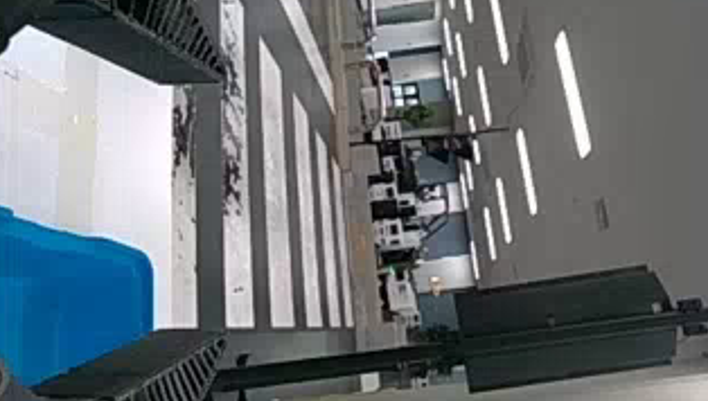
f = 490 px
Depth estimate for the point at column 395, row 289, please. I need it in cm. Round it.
944 centimeters
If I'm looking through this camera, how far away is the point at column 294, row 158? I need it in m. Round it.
4.50 meters
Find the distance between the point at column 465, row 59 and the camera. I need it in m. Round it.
7.79 meters
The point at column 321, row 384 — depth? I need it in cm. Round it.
438 centimeters
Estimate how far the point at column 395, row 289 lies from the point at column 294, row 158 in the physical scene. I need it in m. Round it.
5.53 meters
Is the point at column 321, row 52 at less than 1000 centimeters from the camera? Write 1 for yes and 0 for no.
1
